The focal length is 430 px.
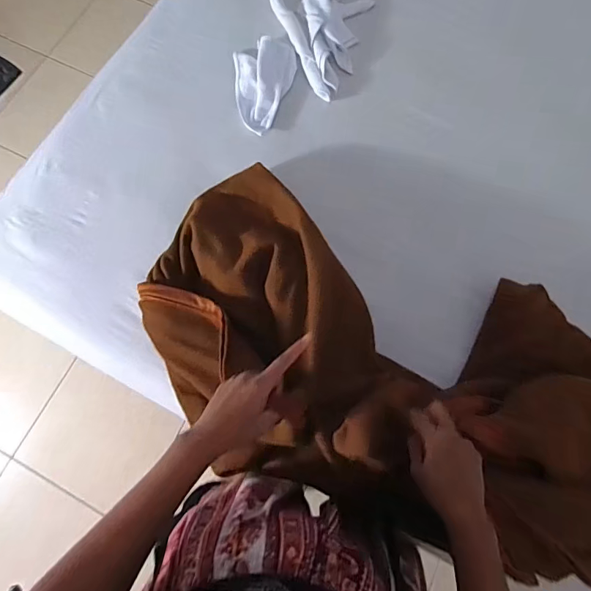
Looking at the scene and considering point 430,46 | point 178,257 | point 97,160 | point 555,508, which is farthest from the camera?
point 430,46

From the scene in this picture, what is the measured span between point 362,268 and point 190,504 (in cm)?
60.3

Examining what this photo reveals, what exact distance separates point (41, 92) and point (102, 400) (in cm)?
128.9

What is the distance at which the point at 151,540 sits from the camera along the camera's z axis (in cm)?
44.5

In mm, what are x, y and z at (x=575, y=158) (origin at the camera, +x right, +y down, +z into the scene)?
(724, -355, 1028)

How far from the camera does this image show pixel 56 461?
56.40 inches

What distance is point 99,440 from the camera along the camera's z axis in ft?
4.730

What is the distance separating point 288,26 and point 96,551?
98.1cm

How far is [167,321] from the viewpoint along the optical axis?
74.3cm

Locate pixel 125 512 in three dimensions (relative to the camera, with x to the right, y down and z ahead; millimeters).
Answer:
(-154, 193, 437)

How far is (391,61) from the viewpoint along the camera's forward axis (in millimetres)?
934

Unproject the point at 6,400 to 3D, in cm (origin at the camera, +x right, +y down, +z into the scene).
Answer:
(-89.5, 31.1, 144.8)

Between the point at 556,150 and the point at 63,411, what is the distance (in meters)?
1.636

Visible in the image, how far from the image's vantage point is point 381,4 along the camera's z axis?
0.953 meters

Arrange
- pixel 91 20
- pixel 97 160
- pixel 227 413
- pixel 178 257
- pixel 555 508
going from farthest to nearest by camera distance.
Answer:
pixel 91 20 → pixel 97 160 → pixel 178 257 → pixel 555 508 → pixel 227 413

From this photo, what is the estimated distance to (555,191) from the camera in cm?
108.4

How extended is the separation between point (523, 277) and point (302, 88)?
0.806 m

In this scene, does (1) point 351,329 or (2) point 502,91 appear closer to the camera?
(1) point 351,329

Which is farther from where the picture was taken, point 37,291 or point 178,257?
point 37,291

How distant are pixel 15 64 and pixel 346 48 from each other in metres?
1.542

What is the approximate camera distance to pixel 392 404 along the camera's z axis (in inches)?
21.43

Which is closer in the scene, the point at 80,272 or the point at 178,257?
the point at 178,257

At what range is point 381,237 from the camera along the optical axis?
1.002 meters
